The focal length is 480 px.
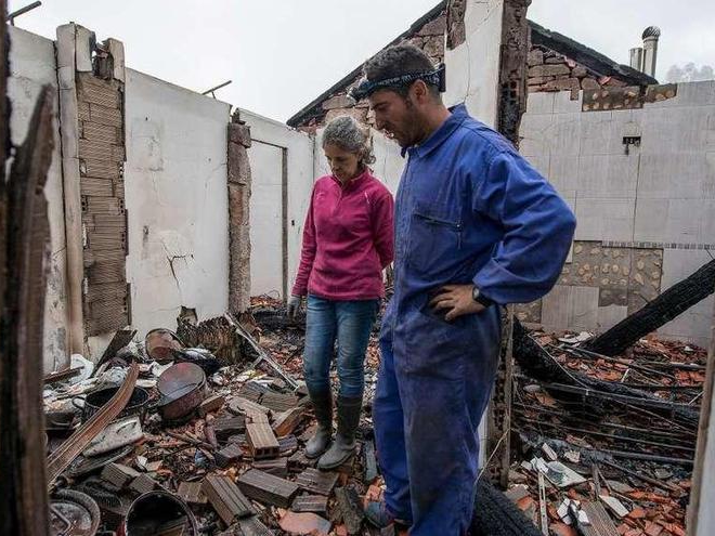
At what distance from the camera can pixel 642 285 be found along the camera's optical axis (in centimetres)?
684

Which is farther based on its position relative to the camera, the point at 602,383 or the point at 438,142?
the point at 602,383

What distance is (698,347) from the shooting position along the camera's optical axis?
674cm

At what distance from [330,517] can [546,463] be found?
1.60 meters

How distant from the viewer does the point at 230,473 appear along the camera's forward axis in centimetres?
311

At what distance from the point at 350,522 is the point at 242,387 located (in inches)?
84.9

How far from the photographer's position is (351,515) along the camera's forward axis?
8.65 ft

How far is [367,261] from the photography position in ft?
9.74

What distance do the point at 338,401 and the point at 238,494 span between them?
78 cm

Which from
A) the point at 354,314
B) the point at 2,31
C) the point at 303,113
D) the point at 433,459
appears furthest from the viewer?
the point at 303,113

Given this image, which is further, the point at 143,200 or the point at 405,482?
the point at 143,200

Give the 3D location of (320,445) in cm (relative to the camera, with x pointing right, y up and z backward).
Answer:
(-25, -119, -324)

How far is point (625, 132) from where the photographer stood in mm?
6795

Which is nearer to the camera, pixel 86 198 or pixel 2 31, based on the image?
pixel 2 31

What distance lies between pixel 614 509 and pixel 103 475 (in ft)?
10.2

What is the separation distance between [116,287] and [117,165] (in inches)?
45.0

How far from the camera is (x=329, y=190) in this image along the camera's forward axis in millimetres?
3114

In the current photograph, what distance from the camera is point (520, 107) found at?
8.75 ft

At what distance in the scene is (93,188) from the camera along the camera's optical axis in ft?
14.0

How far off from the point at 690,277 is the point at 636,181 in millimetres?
1527

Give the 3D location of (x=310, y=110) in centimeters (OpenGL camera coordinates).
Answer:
(-100, 335, -1033)

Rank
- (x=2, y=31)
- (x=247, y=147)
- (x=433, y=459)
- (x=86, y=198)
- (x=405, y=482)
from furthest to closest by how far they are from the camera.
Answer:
(x=247, y=147) > (x=86, y=198) > (x=405, y=482) > (x=433, y=459) > (x=2, y=31)

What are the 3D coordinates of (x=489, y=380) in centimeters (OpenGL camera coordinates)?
(56, -48, -205)
